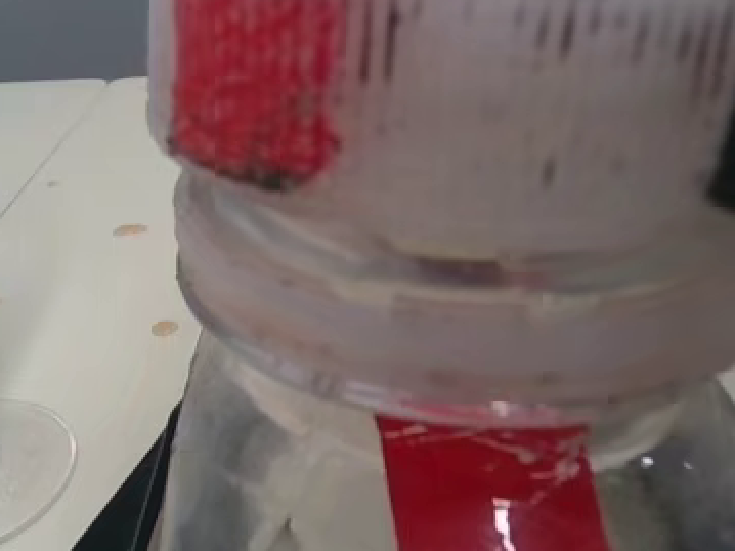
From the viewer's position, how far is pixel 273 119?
5.4cm

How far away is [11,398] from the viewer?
0.943 feet

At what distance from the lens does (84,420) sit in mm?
276

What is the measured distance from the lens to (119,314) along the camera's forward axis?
1.089 feet

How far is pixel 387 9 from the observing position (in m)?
0.051

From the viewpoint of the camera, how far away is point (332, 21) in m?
0.052

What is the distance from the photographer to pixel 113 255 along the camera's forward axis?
375mm

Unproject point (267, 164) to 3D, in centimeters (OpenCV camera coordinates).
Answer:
(-0.7, -0.8, 5.8)

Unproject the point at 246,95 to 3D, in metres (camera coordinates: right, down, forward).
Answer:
(-0.008, -0.012, 0.054)

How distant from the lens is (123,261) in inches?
14.52

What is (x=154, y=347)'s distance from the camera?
31.1cm
